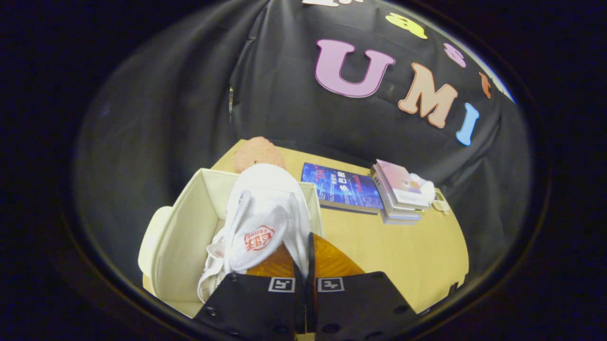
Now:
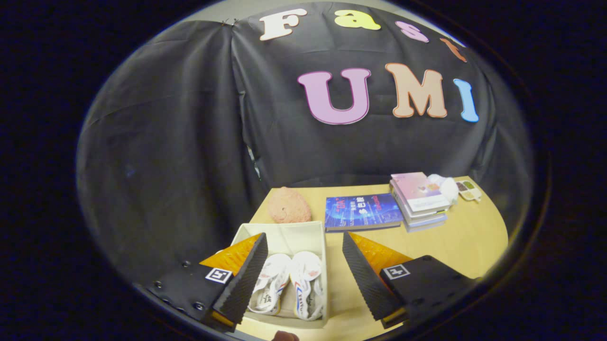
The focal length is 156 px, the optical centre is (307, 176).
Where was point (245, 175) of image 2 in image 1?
[216, 118]
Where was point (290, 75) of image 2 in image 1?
[312, 36]
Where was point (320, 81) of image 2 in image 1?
[340, 50]
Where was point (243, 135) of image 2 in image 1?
[231, 76]
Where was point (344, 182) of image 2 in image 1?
[323, 153]
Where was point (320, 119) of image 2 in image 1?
[322, 82]
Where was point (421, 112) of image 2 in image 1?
[422, 115]
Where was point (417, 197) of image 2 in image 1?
[400, 189]
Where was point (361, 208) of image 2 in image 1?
[342, 184]
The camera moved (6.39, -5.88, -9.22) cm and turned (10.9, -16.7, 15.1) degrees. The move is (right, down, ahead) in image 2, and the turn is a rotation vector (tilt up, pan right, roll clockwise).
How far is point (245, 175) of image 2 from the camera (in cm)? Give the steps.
Same point in image 1: (216, 118)
Lens distortion: too large to triangulate
Depth ≈ 81.2 cm
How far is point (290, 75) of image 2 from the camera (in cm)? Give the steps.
Same point in image 1: (312, 36)
Lens distortion: too large to triangulate
Depth ≈ 59.4 cm
